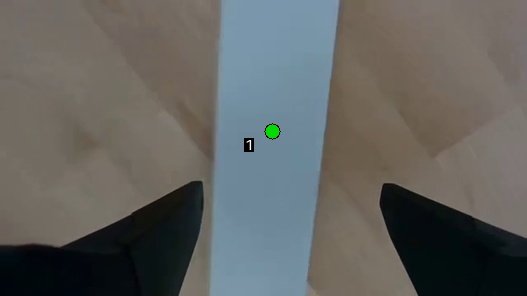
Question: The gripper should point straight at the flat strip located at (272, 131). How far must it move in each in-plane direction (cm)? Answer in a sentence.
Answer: That's 0.7 cm left and 2.0 cm up.

